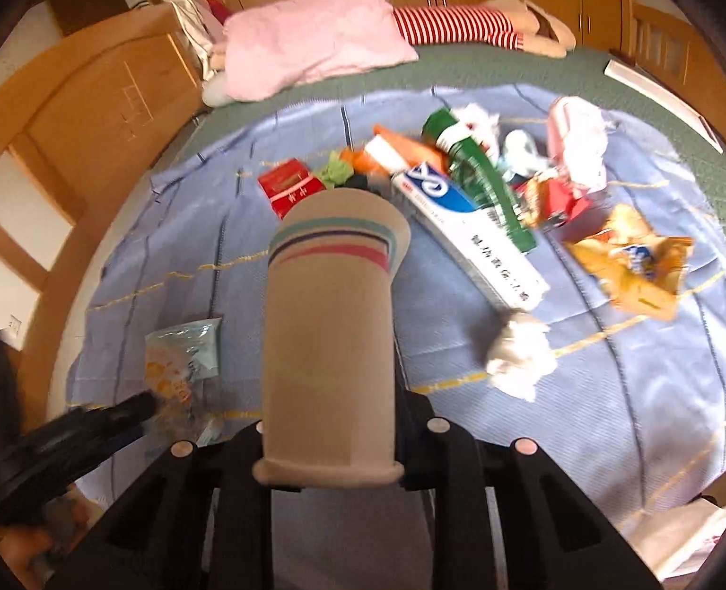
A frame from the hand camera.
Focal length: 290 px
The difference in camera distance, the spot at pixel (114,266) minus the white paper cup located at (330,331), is 287 mm.
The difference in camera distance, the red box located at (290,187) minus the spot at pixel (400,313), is 78 mm.
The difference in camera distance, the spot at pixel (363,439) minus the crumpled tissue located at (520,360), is -94 mm.
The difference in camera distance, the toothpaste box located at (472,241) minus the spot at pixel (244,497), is 140 mm.
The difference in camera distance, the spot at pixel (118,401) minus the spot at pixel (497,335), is 32 mm.
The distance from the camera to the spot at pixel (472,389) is 180 mm.
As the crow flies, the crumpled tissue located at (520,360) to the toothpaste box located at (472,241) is 86 mm.
